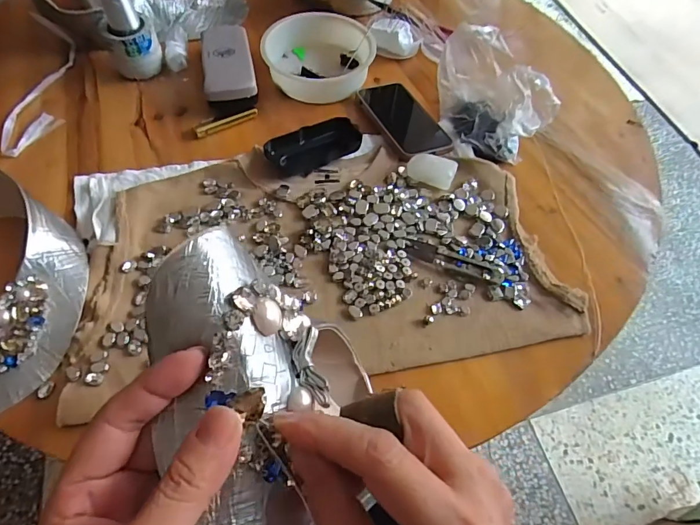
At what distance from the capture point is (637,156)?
55.1cm

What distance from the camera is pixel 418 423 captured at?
0.167 meters

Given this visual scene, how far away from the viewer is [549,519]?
0.964 metres

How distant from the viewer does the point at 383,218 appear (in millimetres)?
468

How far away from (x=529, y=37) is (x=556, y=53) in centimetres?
5.5

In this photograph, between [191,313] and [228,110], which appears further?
[228,110]

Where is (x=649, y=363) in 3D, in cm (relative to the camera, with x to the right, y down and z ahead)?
(79.9, 26.8, 116.7)

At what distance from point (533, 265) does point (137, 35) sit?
0.540 meters

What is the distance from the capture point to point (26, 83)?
56.5 cm

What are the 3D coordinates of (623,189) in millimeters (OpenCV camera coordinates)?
(322, -86, 516)

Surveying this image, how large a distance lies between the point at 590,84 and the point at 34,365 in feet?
2.491

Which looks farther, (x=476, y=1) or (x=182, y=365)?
(x=476, y=1)

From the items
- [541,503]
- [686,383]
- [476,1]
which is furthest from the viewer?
[686,383]

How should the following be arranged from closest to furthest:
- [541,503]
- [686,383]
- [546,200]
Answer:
[546,200] < [541,503] < [686,383]

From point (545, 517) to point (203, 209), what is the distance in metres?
0.989

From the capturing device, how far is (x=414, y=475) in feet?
0.504

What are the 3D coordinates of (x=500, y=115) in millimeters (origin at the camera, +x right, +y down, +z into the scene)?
(168, -164, 489)

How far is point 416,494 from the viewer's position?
0.150m

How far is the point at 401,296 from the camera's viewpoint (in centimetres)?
42.0

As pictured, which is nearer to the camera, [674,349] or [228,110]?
[228,110]

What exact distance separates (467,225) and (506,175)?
8.5cm

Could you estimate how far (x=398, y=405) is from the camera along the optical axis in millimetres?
171

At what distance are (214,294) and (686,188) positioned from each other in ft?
5.740
